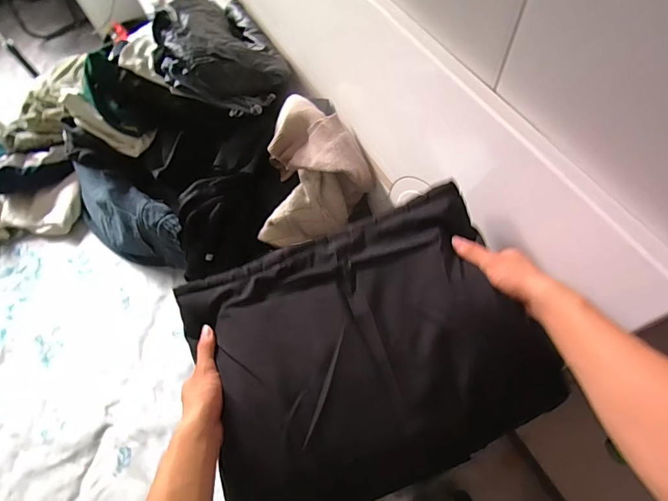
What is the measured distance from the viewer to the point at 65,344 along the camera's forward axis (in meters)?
1.01

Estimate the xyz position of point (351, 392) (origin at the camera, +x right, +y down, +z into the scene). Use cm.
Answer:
(2.0, 16.6, 46.7)

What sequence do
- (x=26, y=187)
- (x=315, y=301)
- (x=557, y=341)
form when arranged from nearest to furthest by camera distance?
(x=557, y=341) → (x=315, y=301) → (x=26, y=187)

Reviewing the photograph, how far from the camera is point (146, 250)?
102.6cm

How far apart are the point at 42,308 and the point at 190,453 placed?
0.90 m

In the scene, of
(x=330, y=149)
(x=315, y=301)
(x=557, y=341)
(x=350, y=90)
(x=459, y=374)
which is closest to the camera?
(x=557, y=341)

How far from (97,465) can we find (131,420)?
0.365 ft

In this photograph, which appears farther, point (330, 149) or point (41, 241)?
point (41, 241)

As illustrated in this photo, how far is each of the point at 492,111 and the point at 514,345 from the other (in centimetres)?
30.8

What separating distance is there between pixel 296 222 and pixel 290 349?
0.47m

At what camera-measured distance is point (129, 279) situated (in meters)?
1.06

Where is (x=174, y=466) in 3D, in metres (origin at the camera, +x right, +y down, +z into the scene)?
(-0.158, 0.213, 0.396)

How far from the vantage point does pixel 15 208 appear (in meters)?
1.14

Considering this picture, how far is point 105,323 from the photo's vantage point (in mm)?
1016

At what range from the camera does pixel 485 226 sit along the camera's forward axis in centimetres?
62.3

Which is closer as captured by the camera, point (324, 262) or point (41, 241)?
point (324, 262)

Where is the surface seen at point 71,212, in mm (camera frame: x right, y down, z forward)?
(-741, -107, 1132)

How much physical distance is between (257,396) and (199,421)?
0.07 m

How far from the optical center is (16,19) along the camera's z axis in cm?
195.7

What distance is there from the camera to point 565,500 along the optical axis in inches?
42.41

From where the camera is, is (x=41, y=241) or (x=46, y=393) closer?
(x=46, y=393)

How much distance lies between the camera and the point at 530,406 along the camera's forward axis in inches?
19.36

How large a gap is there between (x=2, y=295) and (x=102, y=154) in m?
0.50
